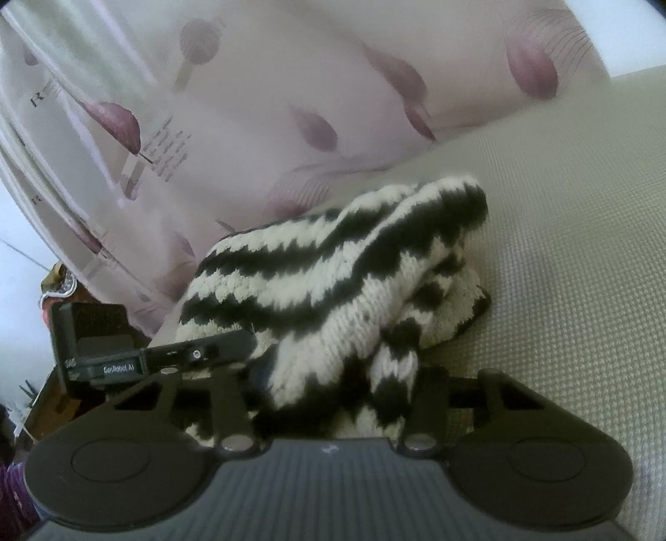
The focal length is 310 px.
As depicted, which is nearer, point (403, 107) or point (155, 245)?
point (403, 107)

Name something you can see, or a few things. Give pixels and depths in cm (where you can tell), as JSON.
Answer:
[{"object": "woven mat", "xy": [562, 250]}, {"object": "floral curtain", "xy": [104, 167], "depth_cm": 61.7}]

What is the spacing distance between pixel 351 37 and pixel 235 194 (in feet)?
1.12

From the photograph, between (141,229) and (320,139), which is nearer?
(320,139)

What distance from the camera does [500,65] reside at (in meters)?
0.28

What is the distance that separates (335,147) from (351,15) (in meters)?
0.21

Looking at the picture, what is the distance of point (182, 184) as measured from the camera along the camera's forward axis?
52.8cm

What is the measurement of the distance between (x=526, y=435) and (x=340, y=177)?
46.4 cm

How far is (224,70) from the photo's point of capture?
0.39m

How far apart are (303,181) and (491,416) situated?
19.30 inches

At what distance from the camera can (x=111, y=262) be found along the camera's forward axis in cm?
84.3

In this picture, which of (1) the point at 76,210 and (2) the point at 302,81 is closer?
(2) the point at 302,81

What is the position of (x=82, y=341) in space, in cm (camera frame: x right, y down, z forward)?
(-21.9, 5.5, 21.0)

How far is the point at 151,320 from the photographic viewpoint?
114.3cm

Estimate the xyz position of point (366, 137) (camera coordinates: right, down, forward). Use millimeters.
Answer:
(52, -207, 422)

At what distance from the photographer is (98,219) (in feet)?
2.28

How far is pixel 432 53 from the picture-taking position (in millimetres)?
293

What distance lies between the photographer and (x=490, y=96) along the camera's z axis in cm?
31.0
